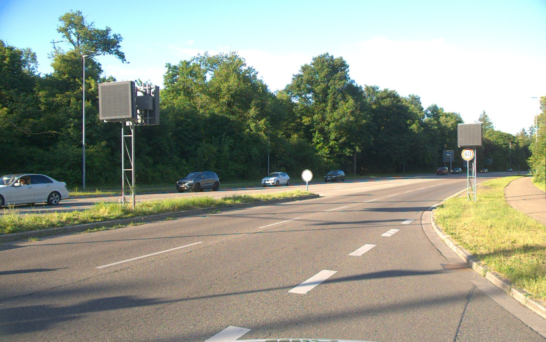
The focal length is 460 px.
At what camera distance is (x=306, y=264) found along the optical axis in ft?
25.2

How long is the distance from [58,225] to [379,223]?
8607mm

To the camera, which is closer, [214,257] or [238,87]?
[214,257]

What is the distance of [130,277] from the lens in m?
6.65

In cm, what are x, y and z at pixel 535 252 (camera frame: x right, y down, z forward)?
(466, 146, 831)

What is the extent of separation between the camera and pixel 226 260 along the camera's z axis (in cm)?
792

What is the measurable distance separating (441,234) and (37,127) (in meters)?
37.2

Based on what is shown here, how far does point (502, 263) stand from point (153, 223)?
912cm

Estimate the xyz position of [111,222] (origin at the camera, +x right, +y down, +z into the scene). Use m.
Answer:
(-4.44, 1.38, 12.24)

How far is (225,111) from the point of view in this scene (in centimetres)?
5902

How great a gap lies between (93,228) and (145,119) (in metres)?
4.02

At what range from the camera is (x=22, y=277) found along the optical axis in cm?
653

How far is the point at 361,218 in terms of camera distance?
1493 cm

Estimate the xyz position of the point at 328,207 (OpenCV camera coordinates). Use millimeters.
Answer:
(2096, 1531, 18858)

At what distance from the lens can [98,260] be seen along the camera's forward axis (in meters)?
7.78

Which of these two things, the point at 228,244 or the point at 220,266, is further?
the point at 228,244

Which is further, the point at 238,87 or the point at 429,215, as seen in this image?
the point at 238,87

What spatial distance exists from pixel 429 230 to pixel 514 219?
9.53ft

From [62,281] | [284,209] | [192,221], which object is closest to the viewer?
[62,281]

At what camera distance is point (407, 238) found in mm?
10837

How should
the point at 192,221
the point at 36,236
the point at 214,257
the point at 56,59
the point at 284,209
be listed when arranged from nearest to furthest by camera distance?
the point at 214,257
the point at 36,236
the point at 192,221
the point at 284,209
the point at 56,59

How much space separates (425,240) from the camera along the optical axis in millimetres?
10484

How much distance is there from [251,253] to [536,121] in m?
70.7
